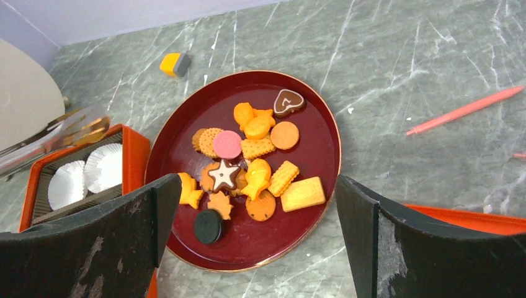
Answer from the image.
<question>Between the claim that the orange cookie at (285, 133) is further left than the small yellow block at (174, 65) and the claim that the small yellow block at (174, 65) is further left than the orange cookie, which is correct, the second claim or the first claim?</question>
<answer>the second claim</answer>
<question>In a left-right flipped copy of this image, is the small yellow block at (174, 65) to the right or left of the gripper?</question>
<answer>right</answer>
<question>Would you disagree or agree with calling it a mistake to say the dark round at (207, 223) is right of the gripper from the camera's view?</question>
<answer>agree</answer>
